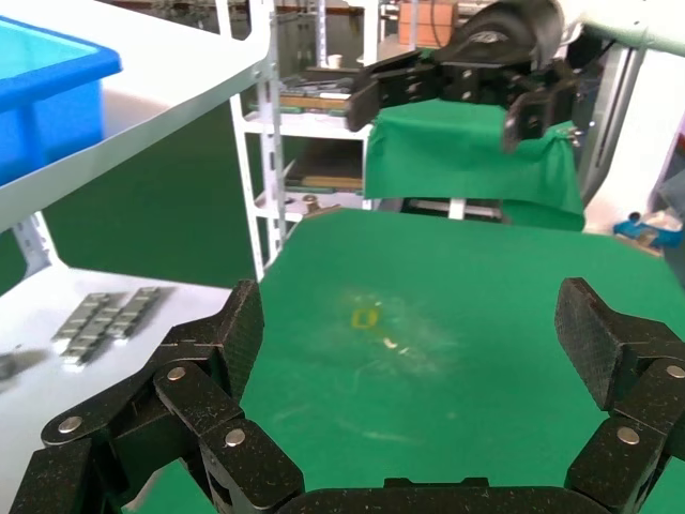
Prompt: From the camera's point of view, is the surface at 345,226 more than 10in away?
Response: yes

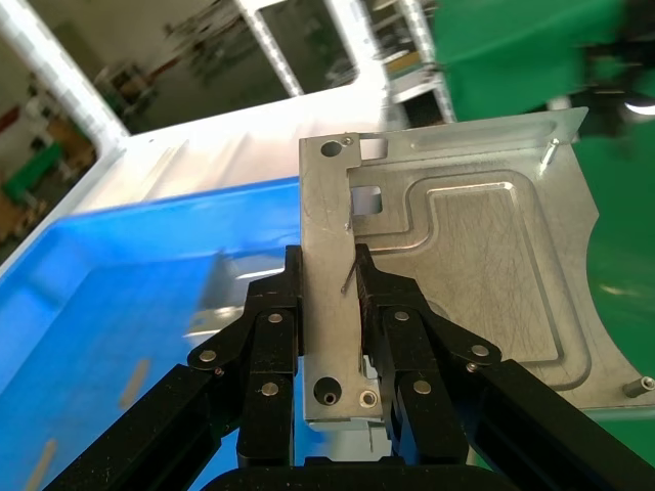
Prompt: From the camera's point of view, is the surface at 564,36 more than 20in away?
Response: yes

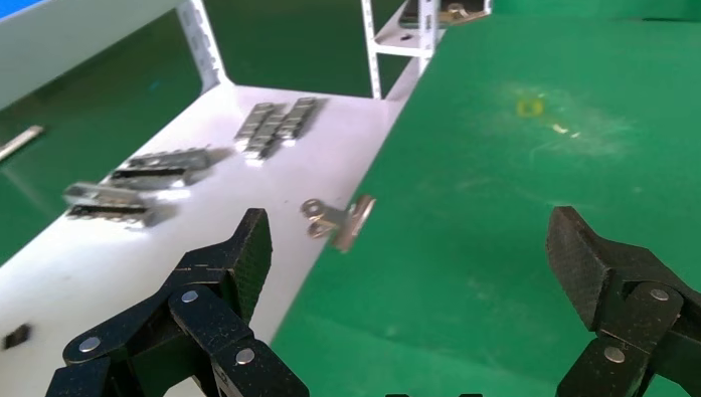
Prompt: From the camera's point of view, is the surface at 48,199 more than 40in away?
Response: yes

